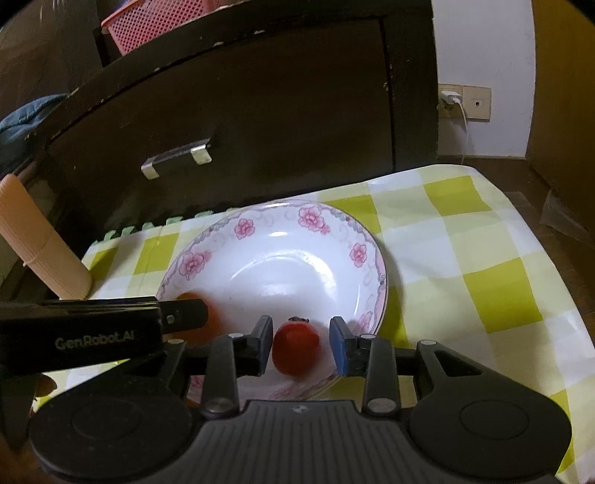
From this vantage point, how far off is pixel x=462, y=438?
4.1 centimetres
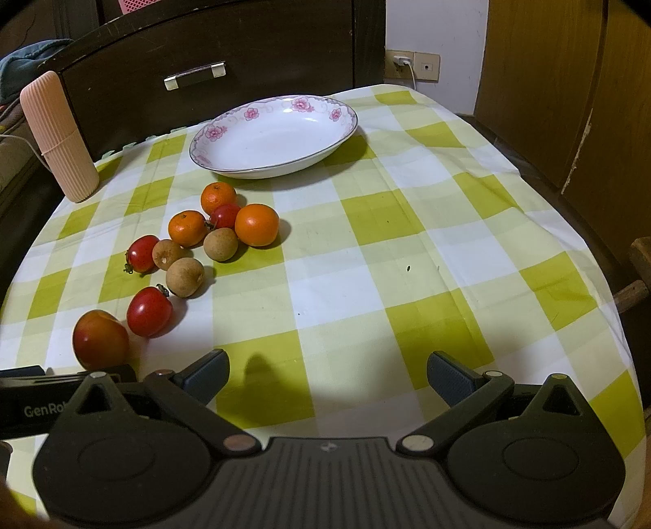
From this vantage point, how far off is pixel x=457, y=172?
26.6 centimetres
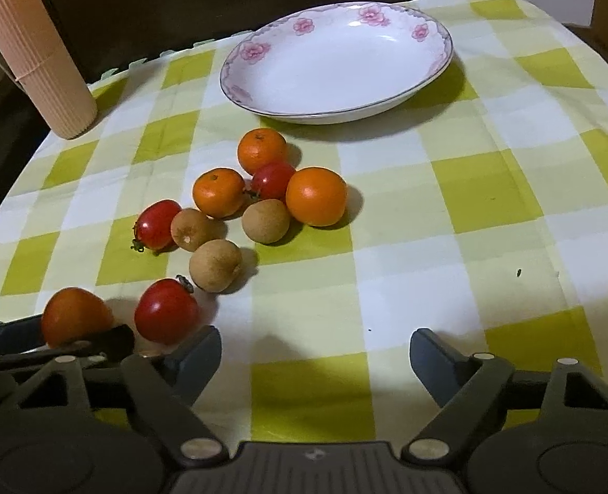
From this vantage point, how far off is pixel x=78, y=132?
34.6 centimetres
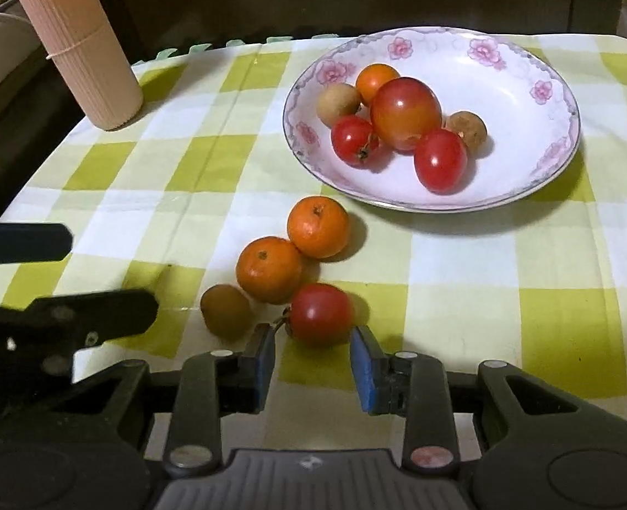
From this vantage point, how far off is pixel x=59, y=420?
6.0 centimetres
